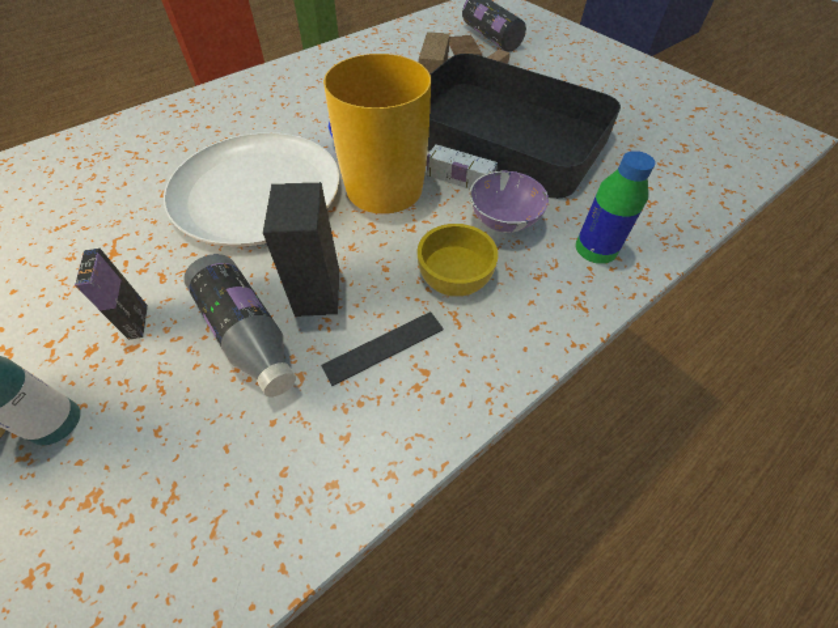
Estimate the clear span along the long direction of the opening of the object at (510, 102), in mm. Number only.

266

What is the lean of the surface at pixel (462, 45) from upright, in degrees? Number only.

89

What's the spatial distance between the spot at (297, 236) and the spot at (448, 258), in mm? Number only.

193

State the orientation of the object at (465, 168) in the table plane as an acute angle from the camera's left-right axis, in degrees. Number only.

25

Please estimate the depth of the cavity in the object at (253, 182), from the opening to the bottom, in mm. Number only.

16

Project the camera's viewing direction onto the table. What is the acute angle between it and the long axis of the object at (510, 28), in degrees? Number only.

31

